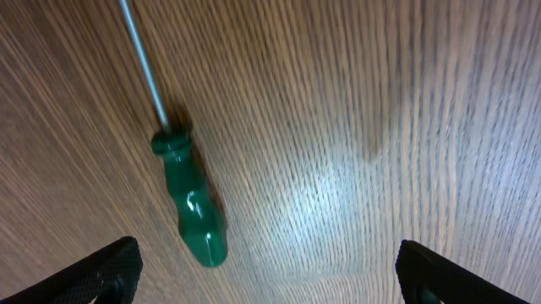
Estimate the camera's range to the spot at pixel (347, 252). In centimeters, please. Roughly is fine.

15 cm

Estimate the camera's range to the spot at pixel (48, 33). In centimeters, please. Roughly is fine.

10 cm

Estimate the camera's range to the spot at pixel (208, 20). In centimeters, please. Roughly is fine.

10 cm

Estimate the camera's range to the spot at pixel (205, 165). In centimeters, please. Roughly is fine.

13 cm

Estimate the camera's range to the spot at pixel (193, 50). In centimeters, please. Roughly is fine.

10 cm

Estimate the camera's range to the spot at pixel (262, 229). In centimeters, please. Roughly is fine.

14 cm

